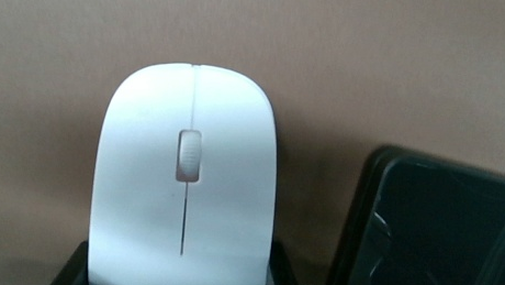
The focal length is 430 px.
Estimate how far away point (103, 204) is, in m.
0.135
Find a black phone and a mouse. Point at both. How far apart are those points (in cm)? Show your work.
Black phone: pixel (448, 240), depth ≈ 14.8 cm
Mouse: pixel (184, 196), depth ≈ 13.7 cm
Difference across the image ≈ 9.3 cm
Depth difference = 14.8 − 13.7 = 1.1 cm
Distance = √(difference across the image² + depth difference²) = √(9.3² + 1.1²) = 9.4 cm
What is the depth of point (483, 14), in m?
0.151
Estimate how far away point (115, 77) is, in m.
0.147
